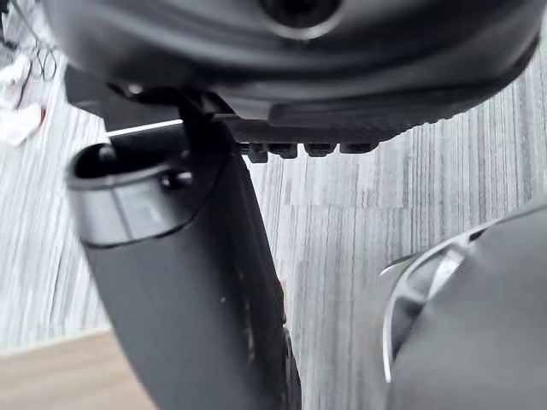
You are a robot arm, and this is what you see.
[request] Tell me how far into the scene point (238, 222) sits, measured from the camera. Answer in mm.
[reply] 56 millimetres.
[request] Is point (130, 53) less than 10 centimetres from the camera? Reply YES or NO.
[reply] YES.
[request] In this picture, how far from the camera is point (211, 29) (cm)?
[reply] 4.0 centimetres.
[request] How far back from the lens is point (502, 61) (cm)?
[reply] 4.3 centimetres.
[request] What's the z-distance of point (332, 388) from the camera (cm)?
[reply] 51.3 centimetres.
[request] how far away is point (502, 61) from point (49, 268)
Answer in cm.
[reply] 118.6 centimetres.
